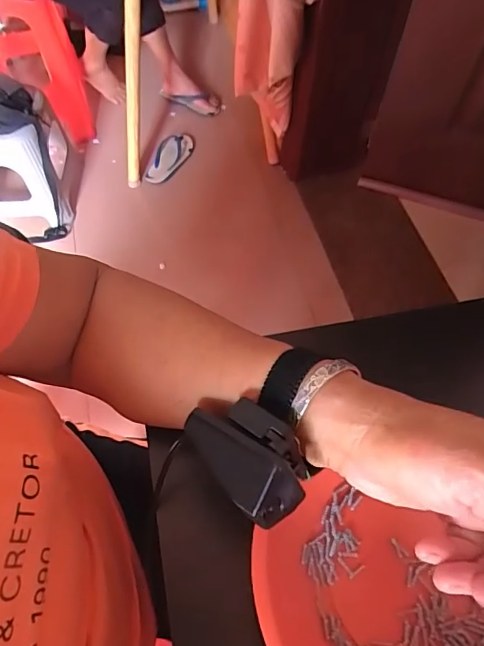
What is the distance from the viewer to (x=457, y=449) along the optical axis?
200 mm

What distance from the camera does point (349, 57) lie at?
1.256 metres

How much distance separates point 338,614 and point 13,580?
0.598 ft

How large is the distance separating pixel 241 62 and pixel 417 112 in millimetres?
516

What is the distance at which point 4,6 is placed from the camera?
1.184 m

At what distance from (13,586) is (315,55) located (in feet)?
4.213

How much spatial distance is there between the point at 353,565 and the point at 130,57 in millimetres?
1301

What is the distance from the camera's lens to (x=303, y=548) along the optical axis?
0.979 feet

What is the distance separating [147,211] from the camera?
155.1 cm

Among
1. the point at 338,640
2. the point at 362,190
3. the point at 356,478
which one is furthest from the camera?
the point at 362,190

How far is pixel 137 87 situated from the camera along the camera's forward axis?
1278 millimetres

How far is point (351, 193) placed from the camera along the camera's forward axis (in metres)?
1.533

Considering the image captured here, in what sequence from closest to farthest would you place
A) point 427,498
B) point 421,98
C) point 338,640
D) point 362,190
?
point 427,498, point 338,640, point 421,98, point 362,190

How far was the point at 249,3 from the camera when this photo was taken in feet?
3.354

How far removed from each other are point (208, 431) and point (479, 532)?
0.141 metres

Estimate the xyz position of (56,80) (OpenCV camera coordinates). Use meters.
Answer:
(-0.592, -0.770, 1.449)

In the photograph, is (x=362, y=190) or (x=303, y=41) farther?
(x=362, y=190)

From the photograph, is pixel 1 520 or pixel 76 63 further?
pixel 76 63

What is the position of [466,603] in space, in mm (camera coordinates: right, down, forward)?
(128, 162, 291)

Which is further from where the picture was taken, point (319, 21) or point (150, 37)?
point (150, 37)

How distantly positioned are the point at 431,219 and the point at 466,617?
1388mm

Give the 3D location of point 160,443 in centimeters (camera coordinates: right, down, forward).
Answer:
(-5.7, 8.2, 32.2)

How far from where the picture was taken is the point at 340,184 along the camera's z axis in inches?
60.26
